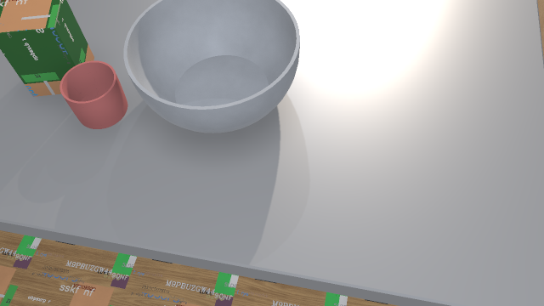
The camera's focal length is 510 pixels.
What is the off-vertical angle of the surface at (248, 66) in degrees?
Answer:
90
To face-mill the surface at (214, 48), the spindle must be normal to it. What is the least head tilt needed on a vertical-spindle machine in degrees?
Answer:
44
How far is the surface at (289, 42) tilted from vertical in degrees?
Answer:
13
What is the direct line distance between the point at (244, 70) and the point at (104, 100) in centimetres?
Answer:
15.9
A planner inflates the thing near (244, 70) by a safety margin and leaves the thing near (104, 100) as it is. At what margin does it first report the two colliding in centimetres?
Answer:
2.0
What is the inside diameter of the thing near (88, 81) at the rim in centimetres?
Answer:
5.4
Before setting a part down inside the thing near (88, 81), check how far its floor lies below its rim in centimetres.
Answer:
4.1
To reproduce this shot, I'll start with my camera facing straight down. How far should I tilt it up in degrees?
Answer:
33
